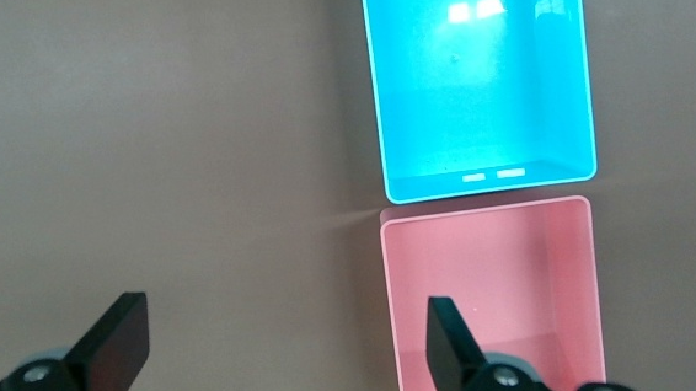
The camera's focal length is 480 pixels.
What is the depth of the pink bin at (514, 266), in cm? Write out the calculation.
True span ≈ 25.2 cm
Opposite edges: (392, 323), (596, 298)
Span in the image = √((596 - 392)² + (323 - 298)²) = 206 px
Depth = focal length × true span / span in the image = 480 × 25.2 / 206 = 58.7 cm
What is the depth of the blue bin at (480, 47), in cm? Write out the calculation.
True span ≈ 25.2 cm
Opposite edges: (371, 61), (583, 35)
Span in the image = √((583 - 371)² + (61 - 35)²) = 214 px
Depth = focal length × true span / span in the image = 480 × 25.2 / 214 = 56.5 cm
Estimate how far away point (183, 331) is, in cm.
65.1
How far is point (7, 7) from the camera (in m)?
0.631
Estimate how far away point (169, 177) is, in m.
0.640
